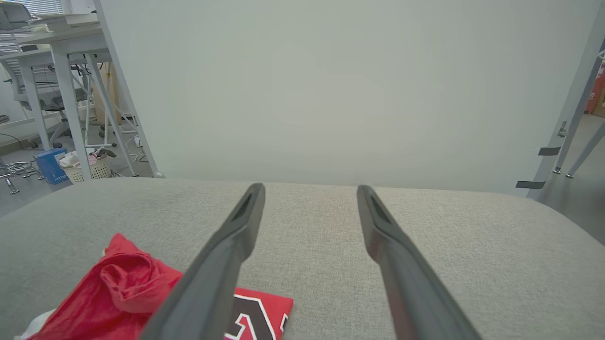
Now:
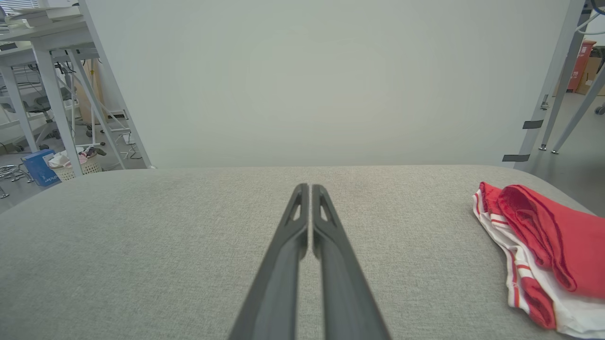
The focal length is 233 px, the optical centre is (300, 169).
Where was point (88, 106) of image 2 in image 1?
[102, 108]
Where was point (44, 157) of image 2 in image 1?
[56, 156]
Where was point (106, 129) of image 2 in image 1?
[117, 131]
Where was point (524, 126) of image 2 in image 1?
[540, 153]
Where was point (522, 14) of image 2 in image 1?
[541, 38]
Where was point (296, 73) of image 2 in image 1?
[306, 88]
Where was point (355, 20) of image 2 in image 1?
[368, 38]
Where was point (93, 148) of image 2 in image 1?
[103, 150]
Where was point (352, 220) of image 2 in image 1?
[355, 251]
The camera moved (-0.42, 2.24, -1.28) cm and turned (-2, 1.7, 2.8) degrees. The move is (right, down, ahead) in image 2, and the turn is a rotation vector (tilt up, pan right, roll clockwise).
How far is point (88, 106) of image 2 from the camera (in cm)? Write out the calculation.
In image 1: (102, 108)
Lens distortion: too large to triangulate
Depth ≈ 237.9 cm
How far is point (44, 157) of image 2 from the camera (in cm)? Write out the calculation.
In image 1: (56, 156)
Lens distortion: too large to triangulate
Depth ≈ 144.9 cm
